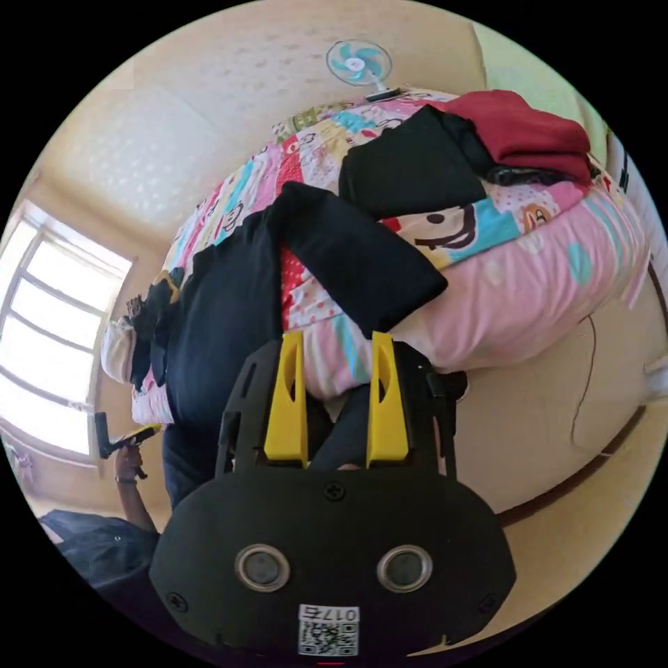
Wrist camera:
Along the viewing direction, how far away is the spot at pixel 253,399? Spell it out.

Seventy-six millimetres.

For this photo, is the spot at pixel 336,229 or the spot at pixel 388,419 closer to the camera?

The spot at pixel 388,419.

Depth reading at the spot at pixel 507,306? Spell it out.

One hundred sixty-seven millimetres.

Depth reading at the spot at pixel 285,322? Spell it out.

Two hundred seventy-seven millimetres.

How far is the spot at pixel 282,217 from where the picture was taken? Spell it out.

Three hundred nineteen millimetres.

